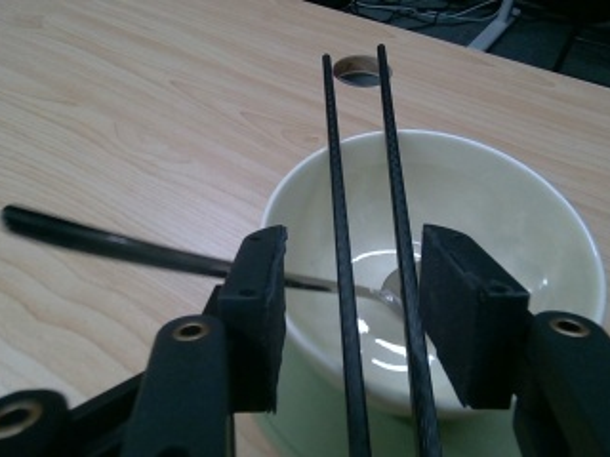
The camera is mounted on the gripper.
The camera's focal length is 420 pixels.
depth order the spot at (271, 29) vs the spot at (323, 416) - farther	the spot at (271, 29)
further back: the spot at (189, 290) or the spot at (302, 248)	the spot at (189, 290)
the spot at (435, 179) depth value	0.19 meters
the spot at (94, 273) rearward offset from the spot at (471, 345)	0.15 meters
true distance the spot at (435, 179) to the spot at (94, 273)	0.18 meters
